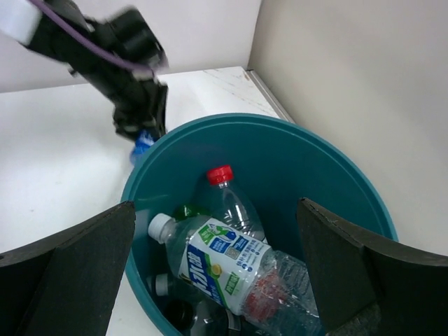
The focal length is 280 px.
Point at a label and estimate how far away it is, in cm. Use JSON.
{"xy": [221, 258], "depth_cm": 26.2}
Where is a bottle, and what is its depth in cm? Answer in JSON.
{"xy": [262, 283], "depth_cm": 25.1}
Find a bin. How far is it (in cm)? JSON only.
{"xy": [282, 164], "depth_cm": 34.6}
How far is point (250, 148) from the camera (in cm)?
33.9
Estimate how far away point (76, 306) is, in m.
0.091
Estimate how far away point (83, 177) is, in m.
0.530
